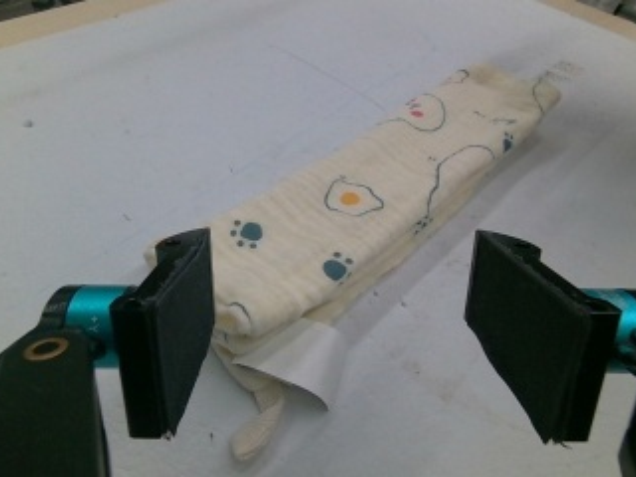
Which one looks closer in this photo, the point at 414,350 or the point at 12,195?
the point at 414,350

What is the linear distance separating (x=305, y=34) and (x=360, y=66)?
63 millimetres

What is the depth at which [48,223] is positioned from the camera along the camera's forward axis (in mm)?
210

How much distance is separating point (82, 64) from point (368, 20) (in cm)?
25.4

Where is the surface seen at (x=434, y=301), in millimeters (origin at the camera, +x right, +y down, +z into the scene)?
(57, 31, 216)

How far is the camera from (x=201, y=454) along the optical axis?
0.513 ft

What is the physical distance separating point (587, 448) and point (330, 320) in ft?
0.38

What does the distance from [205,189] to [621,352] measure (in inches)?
8.20

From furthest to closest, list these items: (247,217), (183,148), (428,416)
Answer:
(183,148)
(247,217)
(428,416)

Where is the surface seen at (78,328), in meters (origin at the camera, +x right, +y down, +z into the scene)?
(-0.042, 0.016, 0.073)

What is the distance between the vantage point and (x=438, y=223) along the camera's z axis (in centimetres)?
24.5

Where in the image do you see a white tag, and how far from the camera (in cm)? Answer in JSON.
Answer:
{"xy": [307, 362], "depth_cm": 17.1}

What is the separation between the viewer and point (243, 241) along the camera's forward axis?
0.20m

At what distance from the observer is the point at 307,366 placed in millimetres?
170

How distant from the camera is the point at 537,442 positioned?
179 millimetres

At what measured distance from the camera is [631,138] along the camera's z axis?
341mm

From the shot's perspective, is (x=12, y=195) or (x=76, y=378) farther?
(x=12, y=195)

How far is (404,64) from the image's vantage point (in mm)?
363
